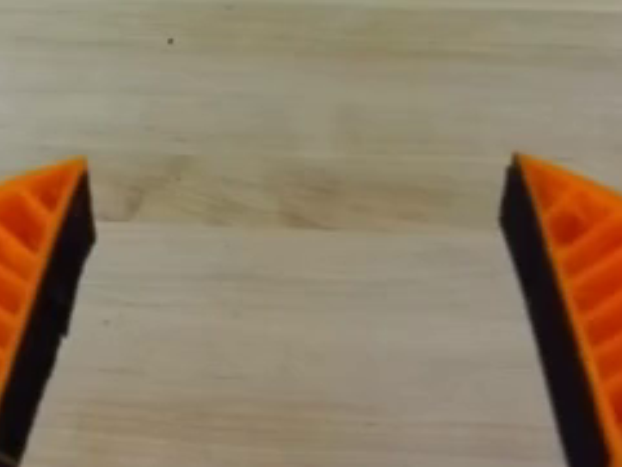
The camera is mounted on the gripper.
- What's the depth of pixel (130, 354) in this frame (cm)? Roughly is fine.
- 36 cm
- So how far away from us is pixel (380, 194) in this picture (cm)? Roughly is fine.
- 42 cm
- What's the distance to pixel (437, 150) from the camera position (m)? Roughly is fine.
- 0.45 m
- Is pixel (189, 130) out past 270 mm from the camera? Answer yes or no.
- yes
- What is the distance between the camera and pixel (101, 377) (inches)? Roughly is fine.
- 14 in
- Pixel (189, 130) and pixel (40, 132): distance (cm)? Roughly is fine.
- 7 cm
